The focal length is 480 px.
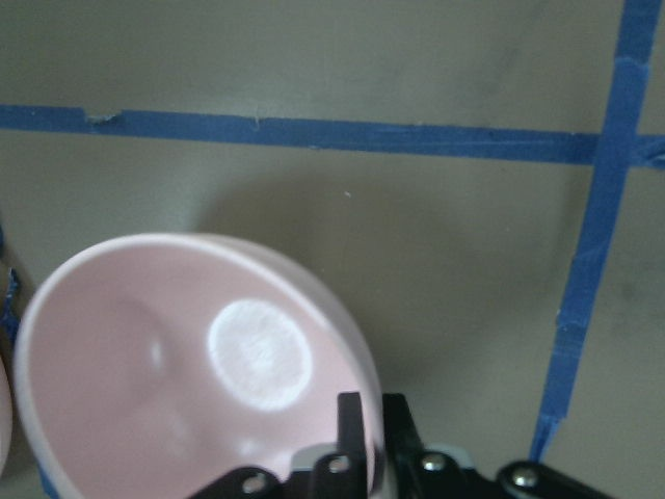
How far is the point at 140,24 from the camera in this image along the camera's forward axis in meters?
0.168

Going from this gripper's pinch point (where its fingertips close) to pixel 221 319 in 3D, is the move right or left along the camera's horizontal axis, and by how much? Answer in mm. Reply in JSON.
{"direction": "left", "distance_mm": 55}

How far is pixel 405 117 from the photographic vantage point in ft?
0.520

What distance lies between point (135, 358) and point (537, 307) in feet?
0.488

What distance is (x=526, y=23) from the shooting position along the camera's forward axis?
143 millimetres

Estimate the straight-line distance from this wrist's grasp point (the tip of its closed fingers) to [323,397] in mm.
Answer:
29

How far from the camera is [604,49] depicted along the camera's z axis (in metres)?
0.140

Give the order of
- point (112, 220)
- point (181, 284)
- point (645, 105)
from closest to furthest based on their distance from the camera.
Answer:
point (645, 105) < point (181, 284) < point (112, 220)

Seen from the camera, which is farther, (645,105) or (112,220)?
(112,220)

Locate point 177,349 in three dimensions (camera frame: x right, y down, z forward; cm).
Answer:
(-6.2, 3.9, 19.0)

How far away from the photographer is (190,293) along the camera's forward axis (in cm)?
17.7

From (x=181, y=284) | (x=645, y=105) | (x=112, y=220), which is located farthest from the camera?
(x=112, y=220)

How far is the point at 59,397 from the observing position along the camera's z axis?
163mm

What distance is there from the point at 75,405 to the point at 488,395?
0.150m

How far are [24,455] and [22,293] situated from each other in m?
0.098

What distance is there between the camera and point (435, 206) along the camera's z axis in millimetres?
166

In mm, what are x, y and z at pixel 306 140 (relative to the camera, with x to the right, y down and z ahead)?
(-10, -38, 168)

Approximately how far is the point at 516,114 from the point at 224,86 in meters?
0.098

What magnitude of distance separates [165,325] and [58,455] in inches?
2.14

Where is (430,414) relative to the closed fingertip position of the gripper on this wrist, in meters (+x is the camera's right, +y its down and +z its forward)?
(0.026, 0.007, 0.032)

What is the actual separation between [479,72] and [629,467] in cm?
15.6

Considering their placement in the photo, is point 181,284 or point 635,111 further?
point 181,284

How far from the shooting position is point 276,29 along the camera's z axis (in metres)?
0.158

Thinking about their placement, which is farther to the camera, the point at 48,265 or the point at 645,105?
the point at 48,265

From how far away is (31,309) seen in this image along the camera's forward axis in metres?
0.155

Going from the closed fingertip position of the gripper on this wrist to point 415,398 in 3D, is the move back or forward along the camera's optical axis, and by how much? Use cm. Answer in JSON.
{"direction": "forward", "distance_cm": 3.1}

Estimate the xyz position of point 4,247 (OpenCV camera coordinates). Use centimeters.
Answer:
(-14.6, -0.1, 21.3)
